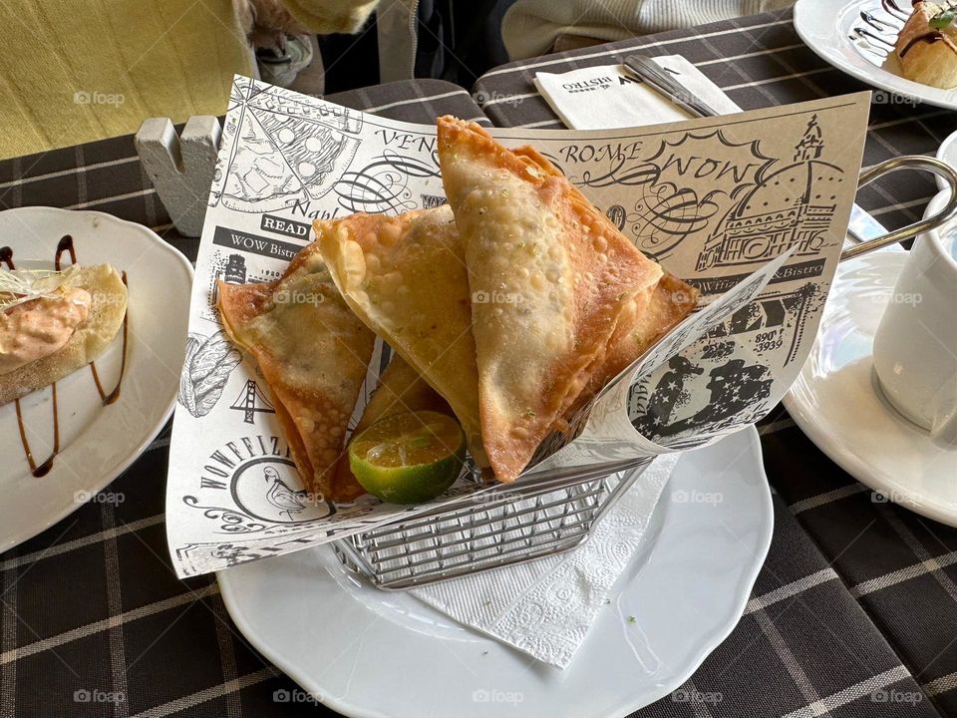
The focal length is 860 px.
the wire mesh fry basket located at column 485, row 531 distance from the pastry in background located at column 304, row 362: 0.088 m
